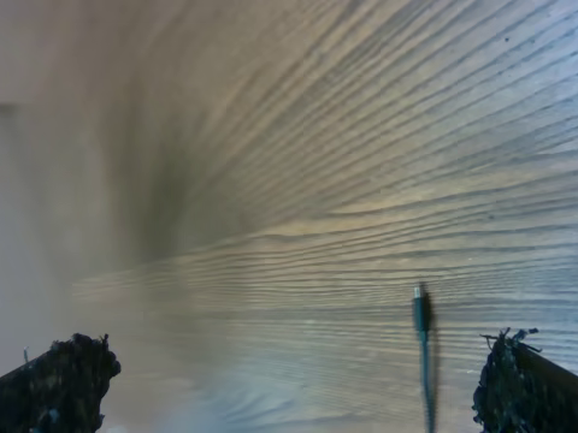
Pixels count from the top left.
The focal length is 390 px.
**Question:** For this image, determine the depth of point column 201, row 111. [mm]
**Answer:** approx. 359 mm

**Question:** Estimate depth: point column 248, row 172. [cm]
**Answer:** approx. 33.3 cm

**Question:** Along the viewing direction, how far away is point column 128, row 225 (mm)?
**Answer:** approx. 532 mm

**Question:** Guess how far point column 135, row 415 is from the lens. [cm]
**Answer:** approx. 70.1 cm

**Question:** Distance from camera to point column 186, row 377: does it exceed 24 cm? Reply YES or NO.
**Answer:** YES

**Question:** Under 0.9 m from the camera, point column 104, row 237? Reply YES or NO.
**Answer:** YES

